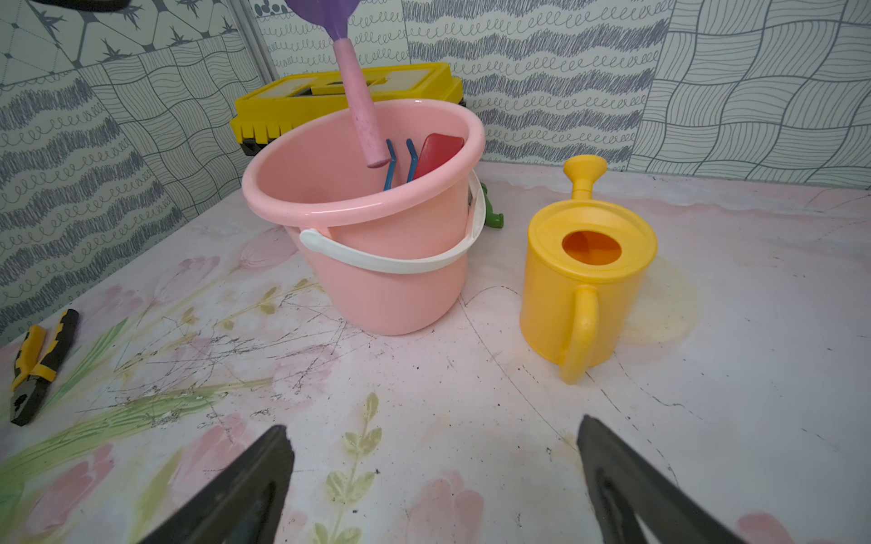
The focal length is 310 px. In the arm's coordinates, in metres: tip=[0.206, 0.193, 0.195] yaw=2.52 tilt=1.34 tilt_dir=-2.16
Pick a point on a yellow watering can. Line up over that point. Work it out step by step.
Yellow watering can: pixel (591, 250)
Going straight down, the gripper lands: below the picture
Offset right in the picture: about 0.122 m
Offset up in the picture: about 0.164 m
Picture right, in the arm's axes = (cos(yaw), sin(yaw)) = (cos(2.52), sin(2.52)) = (-0.813, 0.582)
Picture up, in the arm's axes = (-sin(yaw), cos(yaw)) = (-0.582, -0.813)
Move = offset right * picture right + offset up * picture up = 0.122 * (-0.813, 0.582) + 0.164 * (-0.582, -0.813) = (-0.195, -0.062) m
Target = tip + move = (0.206, 0.193) + (-0.195, -0.062) = (0.011, 0.131) m
Distance to move = sqrt((-0.195)^2 + (-0.062)^2) = 0.205 m
Lined up to begin with (within 0.02 m)? 0.205 >= 0.02, so no
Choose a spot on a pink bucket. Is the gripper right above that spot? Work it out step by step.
Pink bucket: pixel (382, 244)
Going straight down, the gripper lands: below the picture
Offset right in the picture: about -0.044 m
Offset up in the picture: about 0.149 m
Picture right, in the arm's axes = (cos(yaw), sin(yaw)) = (cos(2.52), sin(2.52)) = (-0.813, 0.582)
Picture up, in the arm's axes = (-sin(yaw), cos(yaw)) = (-0.582, -0.813)
Move = offset right * picture right + offset up * picture up = -0.044 * (-0.813, 0.582) + 0.149 * (-0.582, -0.813) = (-0.051, -0.147) m
Target = tip + move = (0.206, 0.193) + (-0.051, -0.147) = (0.155, 0.046) m
Distance to move = sqrt((-0.051)^2 + (-0.147)^2) = 0.156 m
Lined up (within 0.02 m)? 0.156 >= 0.02, so no
